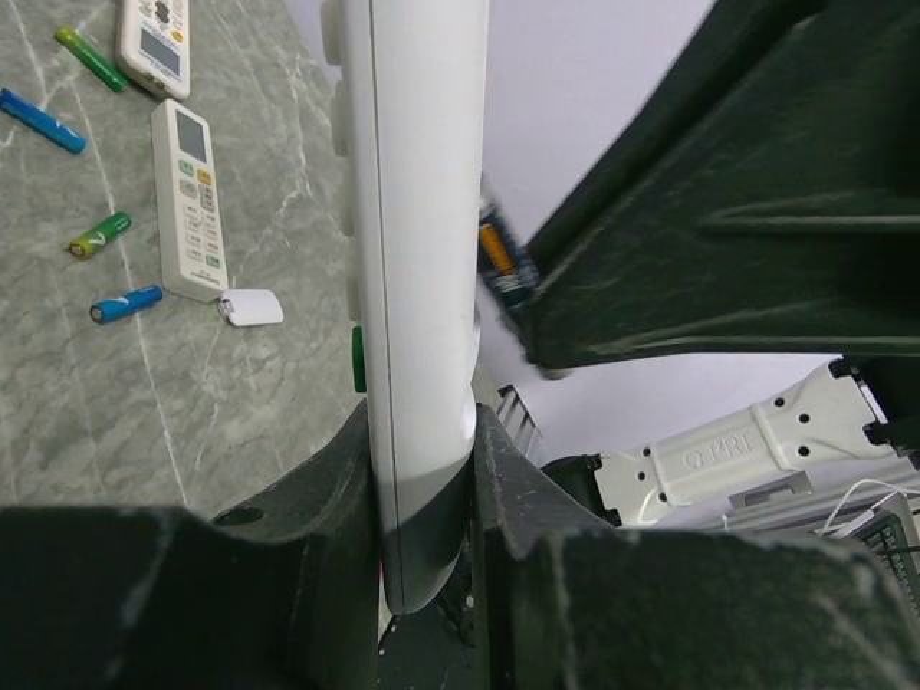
the white remote control at (193, 258) width estimate (millimeters):
39
the battery at (117, 308) depth (millimeters):
301
the white remote control at (193, 258) camera distance (millimeters):
350
